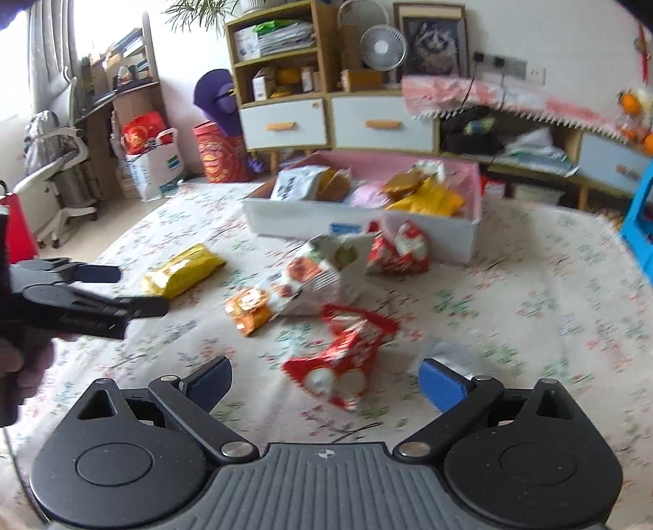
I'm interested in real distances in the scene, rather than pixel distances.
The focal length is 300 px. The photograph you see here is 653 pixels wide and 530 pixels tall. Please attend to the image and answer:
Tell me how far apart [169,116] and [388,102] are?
4.567 feet

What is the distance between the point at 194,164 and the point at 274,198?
1.603 meters

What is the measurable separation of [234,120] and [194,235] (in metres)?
1.062

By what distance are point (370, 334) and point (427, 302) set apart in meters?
0.081

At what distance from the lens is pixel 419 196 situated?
0.915 ft

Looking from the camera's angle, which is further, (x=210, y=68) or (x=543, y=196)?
(x=210, y=68)

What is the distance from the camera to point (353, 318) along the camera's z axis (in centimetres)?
18.7

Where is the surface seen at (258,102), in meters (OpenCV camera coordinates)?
(-0.273, -0.737, 1.014)

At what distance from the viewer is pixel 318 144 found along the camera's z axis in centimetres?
106.8

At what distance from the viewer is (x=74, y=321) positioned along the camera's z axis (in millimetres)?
148

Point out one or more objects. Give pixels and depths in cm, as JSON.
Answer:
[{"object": "red packet", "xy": [347, 359], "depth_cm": 16.8}, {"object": "pale wrapper", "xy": [449, 354], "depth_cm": 19.4}]

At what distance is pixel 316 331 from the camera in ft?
0.732

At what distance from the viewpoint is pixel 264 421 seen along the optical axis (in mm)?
171

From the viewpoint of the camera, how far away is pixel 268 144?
1120mm

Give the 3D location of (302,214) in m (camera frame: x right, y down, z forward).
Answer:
(-0.026, -0.076, 0.305)

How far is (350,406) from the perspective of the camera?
167 mm

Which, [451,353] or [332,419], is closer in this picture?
[332,419]

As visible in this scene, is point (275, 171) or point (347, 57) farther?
point (275, 171)
